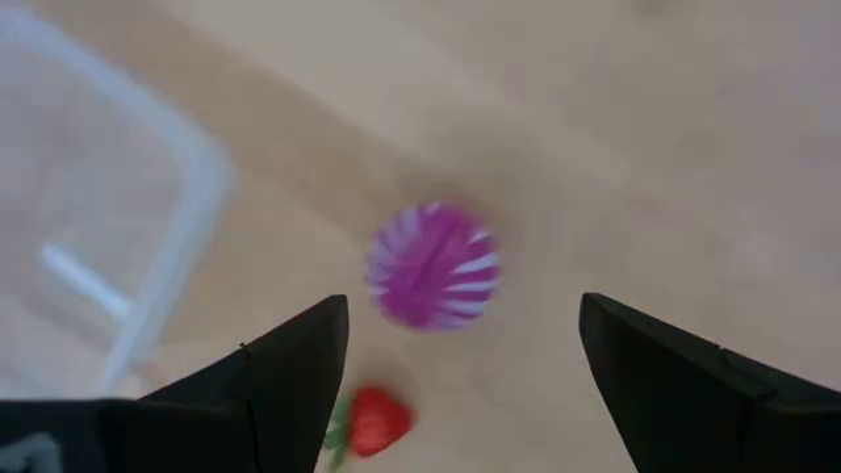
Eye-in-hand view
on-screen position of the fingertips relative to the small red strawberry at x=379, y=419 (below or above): above
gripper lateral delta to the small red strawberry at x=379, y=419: left 1.2 in
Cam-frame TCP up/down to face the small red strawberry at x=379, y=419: down
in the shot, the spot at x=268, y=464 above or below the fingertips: below
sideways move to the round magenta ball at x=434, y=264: left 0.2 in
